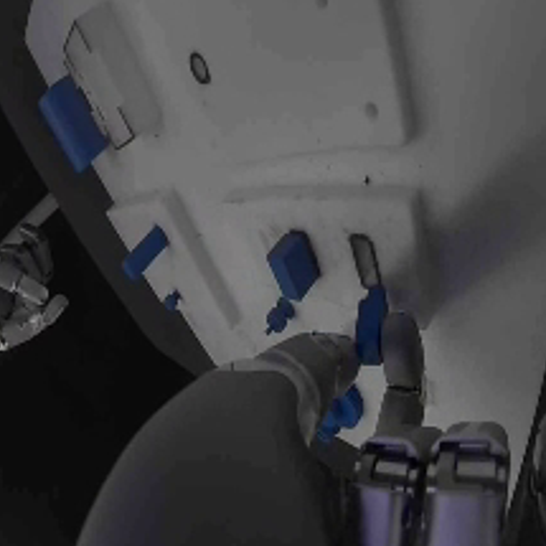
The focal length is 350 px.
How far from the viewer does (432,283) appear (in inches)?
5.27

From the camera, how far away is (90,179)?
40.3cm

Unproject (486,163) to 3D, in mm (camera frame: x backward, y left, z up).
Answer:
(-95, -64, 31)

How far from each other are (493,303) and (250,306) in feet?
0.63

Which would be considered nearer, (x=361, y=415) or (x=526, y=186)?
(x=526, y=186)

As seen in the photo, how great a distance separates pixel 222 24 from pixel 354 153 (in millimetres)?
66

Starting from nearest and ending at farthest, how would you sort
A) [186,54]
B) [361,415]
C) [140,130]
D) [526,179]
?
1. [526,179]
2. [186,54]
3. [140,130]
4. [361,415]

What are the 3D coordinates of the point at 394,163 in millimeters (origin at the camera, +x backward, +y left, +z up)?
(-120, -42, 33)

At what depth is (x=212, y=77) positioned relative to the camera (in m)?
0.15

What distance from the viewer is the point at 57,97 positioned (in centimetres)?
24.3

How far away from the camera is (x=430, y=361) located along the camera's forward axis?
160 mm

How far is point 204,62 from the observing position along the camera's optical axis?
0.480 feet

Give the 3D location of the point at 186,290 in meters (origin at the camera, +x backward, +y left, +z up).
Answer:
(-0.315, 0.079, -0.011)

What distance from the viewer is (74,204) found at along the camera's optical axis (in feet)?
1.75

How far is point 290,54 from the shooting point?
0.379 feet

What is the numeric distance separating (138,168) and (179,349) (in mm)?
372

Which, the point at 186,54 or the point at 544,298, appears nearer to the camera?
the point at 544,298

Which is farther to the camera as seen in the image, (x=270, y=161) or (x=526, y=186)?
(x=270, y=161)

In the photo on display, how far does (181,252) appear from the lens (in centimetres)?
27.2

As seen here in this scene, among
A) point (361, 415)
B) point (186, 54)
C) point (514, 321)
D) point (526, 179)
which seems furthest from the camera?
point (361, 415)

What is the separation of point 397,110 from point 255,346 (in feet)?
0.81

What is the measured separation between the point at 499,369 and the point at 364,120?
102mm

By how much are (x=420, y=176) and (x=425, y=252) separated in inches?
0.98
